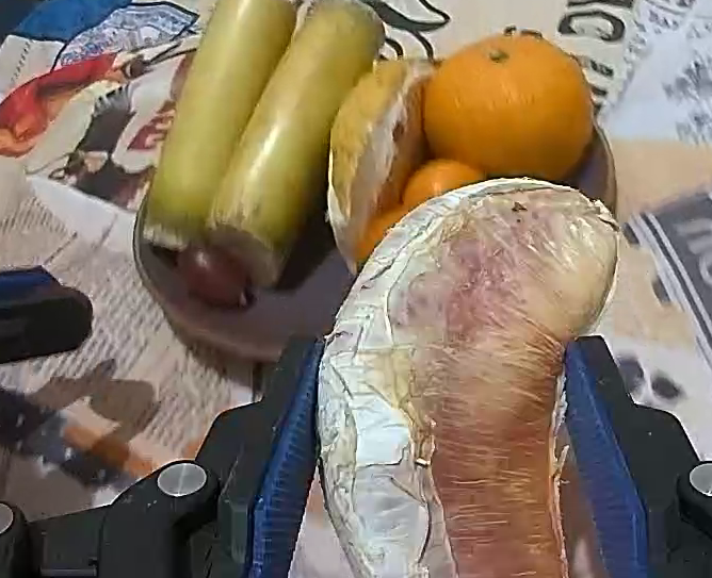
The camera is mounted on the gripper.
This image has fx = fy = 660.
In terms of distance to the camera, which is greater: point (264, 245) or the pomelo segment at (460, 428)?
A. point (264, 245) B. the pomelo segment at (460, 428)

A

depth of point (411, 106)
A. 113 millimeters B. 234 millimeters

B

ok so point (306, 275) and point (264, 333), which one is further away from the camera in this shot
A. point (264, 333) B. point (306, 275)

B

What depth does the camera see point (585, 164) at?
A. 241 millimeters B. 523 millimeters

A

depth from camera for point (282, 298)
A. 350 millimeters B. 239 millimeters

B

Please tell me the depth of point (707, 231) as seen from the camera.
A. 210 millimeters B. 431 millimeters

A

